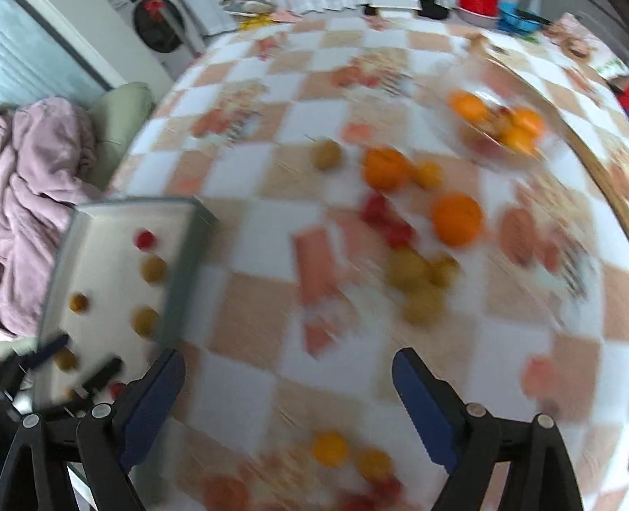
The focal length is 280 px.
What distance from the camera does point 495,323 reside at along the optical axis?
157 mm

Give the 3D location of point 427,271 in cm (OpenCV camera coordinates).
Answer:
(7.0, 0.9, 16.4)

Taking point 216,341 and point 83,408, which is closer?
point 83,408

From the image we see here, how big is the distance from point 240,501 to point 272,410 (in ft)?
0.27

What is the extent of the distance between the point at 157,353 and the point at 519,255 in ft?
0.90

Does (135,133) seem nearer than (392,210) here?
No

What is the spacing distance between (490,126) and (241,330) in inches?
10.37

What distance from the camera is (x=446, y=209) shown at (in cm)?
16.6

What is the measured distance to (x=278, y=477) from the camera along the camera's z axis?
0.15m

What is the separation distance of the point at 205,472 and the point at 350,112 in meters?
0.34

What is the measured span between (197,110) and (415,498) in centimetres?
46.2

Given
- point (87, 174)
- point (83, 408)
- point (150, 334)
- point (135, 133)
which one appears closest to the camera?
point (83, 408)

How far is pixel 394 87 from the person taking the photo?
0.26 metres

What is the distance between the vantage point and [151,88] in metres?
0.99

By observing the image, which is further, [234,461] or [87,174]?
[87,174]

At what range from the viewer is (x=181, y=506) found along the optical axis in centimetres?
14.5

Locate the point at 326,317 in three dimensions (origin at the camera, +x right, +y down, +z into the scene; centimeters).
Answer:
(0.8, 4.1, 18.6)

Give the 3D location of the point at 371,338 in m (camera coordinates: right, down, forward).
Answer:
(0.038, 0.053, 0.174)

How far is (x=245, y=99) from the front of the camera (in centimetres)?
30.3

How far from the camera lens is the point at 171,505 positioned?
146 millimetres

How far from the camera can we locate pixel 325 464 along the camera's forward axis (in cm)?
13.5

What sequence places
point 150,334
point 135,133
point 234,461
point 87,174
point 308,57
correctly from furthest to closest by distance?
point 135,133 > point 87,174 > point 308,57 > point 150,334 > point 234,461

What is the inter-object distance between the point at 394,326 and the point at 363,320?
2.1 cm
